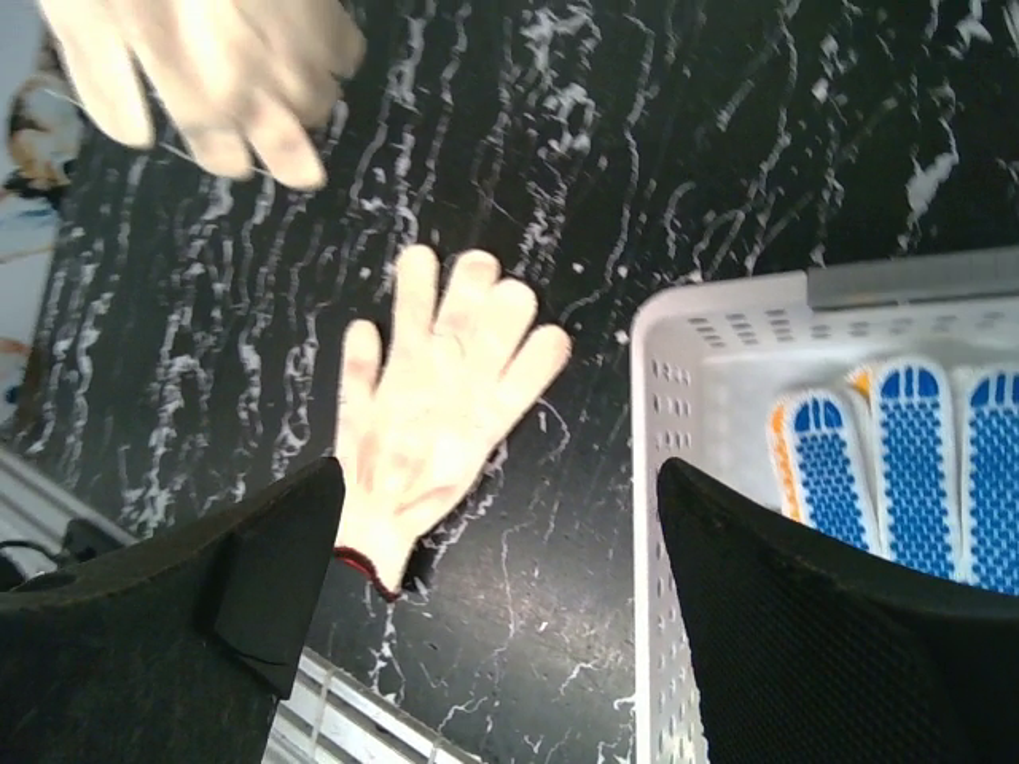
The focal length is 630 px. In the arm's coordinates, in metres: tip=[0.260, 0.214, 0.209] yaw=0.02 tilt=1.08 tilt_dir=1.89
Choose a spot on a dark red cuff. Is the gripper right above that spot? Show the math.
Dark red cuff: pixel (347, 556)
Where the gripper would land: (636, 472)
Gap right in the image ≈ -0.217 m
Gap up in the image ≈ -0.055 m
Image right, in the arm's axes = (cos(yaw), sin(yaw)) = (cos(0.02), sin(0.02)) = (1.000, 0.020)
Image up, in the arm's axes = (-sin(yaw), cos(yaw)) = (-0.020, 1.000)
Move = gap right * image right + gap up * image up = -0.217 * (1.000, 0.020) + (-0.055) * (-0.020, 1.000) = (-0.216, -0.059) m
Target = tip + move = (0.260, 0.214) + (-0.216, -0.059) = (0.044, 0.155) m
Distance to move = sqrt((-0.216)^2 + (-0.059)^2) = 0.224 m
Lined up (within 0.02 m)? 0.224 >= 0.02, so no
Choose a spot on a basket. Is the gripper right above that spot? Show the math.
Basket: pixel (720, 349)
Where the gripper would land: (636, 472)
Gap right in the image ≈ 0.022 m
Gap up in the image ≈ 0.059 m
Image right, in the arm's axes = (cos(yaw), sin(yaw)) = (cos(0.02), sin(0.02)) = (1.000, 0.020)
Image up, in the arm's axes = (-sin(yaw), cos(yaw)) = (-0.020, 1.000)
Move = gap right * image right + gap up * image up = 0.022 * (1.000, 0.020) + 0.059 * (-0.020, 1.000) = (0.021, 0.059) m
Target = tip + move = (0.260, 0.214) + (0.021, 0.059) = (0.281, 0.273) m
Distance to move = sqrt(0.021^2 + 0.059^2) = 0.063 m
Lined up (within 0.02 m)? 0.063 >= 0.02, so no
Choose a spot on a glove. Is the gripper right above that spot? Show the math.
Glove: pixel (468, 366)
Where the gripper would land: (636, 472)
Gap right in the image ≈ -0.125 m
Gap up in the image ≈ 0.063 m
Image right, in the arm's axes = (cos(yaw), sin(yaw)) = (cos(0.02), sin(0.02)) = (1.000, 0.020)
Image up, in the arm's axes = (-sin(yaw), cos(yaw)) = (-0.020, 1.000)
Move = gap right * image right + gap up * image up = -0.125 * (1.000, 0.020) + 0.063 * (-0.020, 1.000) = (-0.126, 0.060) m
Target = tip + move = (0.260, 0.214) + (-0.126, 0.060) = (0.134, 0.274) m
Distance to move = sqrt((-0.126)^2 + 0.060^2) = 0.140 m
Lined up (within 0.02 m)? 0.140 >= 0.02, so no
